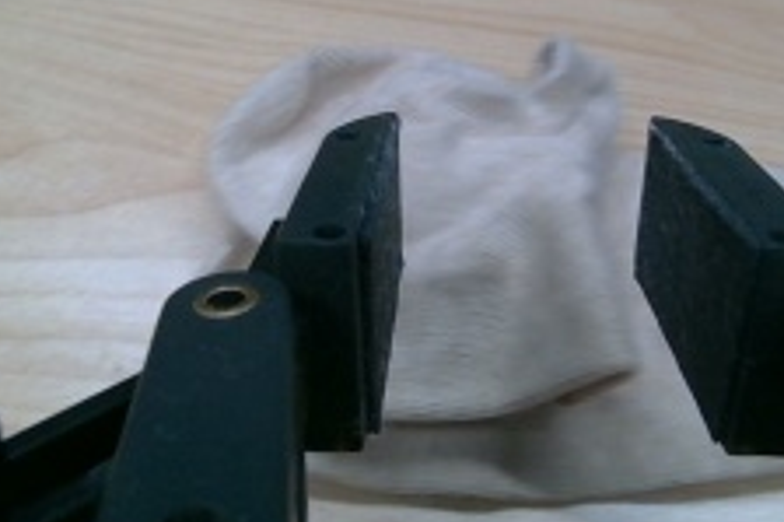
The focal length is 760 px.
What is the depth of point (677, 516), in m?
0.146
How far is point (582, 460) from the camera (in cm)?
14.8
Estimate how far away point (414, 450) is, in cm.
14.5
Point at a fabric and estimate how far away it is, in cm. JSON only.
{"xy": [540, 411], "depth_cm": 15.1}
